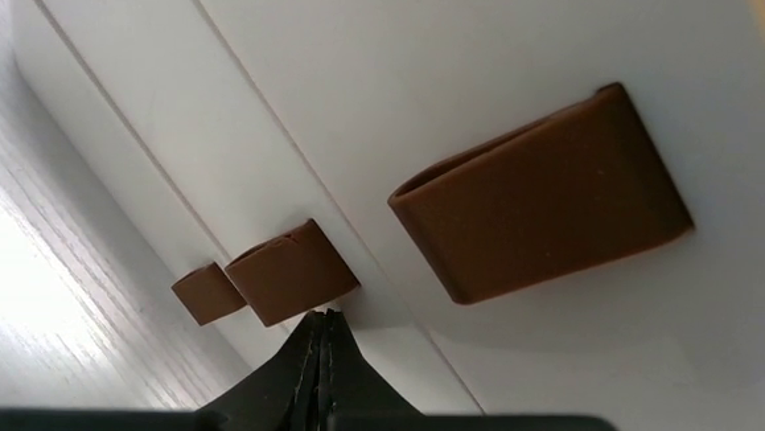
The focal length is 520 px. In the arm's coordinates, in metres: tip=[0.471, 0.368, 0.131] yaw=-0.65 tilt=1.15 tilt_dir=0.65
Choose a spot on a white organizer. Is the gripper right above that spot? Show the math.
White organizer: pixel (247, 90)
Spot straight below the gripper: (324, 324)
Gap right in the picture ≈ -0.037 m
Gap up in the picture ≈ 0.046 m
Picture right, in the arm's axes = (cos(yaw), sin(yaw)) = (cos(-0.65), sin(-0.65)) = (0.796, -0.605)
Picture up, in the arm's axes = (-sin(yaw), cos(yaw)) = (0.605, 0.796)
Move = gap right * picture right + gap up * picture up = -0.037 * (0.796, -0.605) + 0.046 * (0.605, 0.796) = (-0.002, 0.059) m
Target = tip + move = (0.471, 0.368) + (-0.002, 0.059) = (0.469, 0.427) m
Distance to move = sqrt((-0.002)^2 + 0.059^2) = 0.059 m
Lined up (within 0.02 m)? 0.059 >= 0.02, so no
